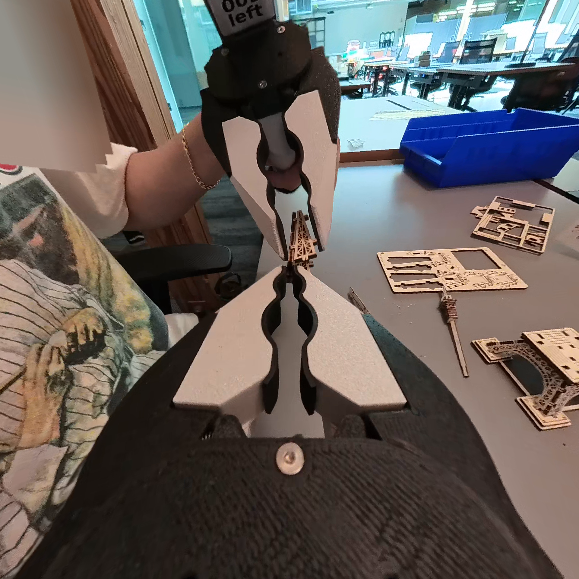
If you stretched a string from the spot at pixel (433, 55) straight to the blue plastic bin near (488, 147), how long would it be? Don't use digits.
five hundred ninety-nine centimetres
If you stretched a string from the spot at pixel (54, 273) straight to the tabletop near (407, 219), how long would it be? Don't use digits.
fifty centimetres
If you stretched a string from the spot at pixel (577, 7) straight to the spot at pixel (225, 64), how long would it be? Don't use digits.
seven hundred three centimetres
If you stretched a string from the spot at pixel (389, 42) straight to the spot at pixel (420, 107), how long would it be? Don't use digits.
five hundred forty-four centimetres
Estimate depth: the blue plastic bin near (488, 147). Don't use digits.
forty-eight centimetres
From this vantage point, how far off is the tabletop near (407, 219)? Don't use digits.
forty-five centimetres
I'd like the distance from the camera to the spot at pixel (54, 273). Don't use digits.
twenty centimetres
What's the distance from my viewpoint to the spot at pixel (577, 7)? Don't use digits.
three hundred seventy-one centimetres
